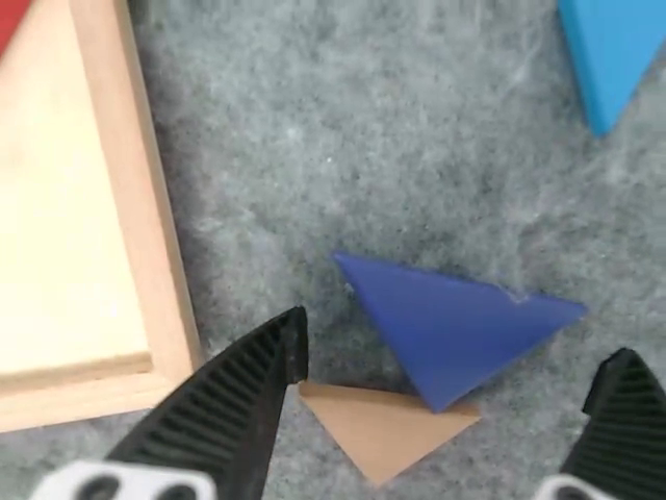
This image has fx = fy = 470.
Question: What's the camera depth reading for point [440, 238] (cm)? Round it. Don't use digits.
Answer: twelve centimetres

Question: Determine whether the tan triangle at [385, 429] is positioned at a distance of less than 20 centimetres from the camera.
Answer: yes

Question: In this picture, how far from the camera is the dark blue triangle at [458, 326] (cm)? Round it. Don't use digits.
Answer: twelve centimetres

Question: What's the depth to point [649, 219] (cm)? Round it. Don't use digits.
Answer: twelve centimetres

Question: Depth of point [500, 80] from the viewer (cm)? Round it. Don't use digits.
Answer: twelve centimetres

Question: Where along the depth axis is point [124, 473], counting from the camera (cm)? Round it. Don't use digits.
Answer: seven centimetres

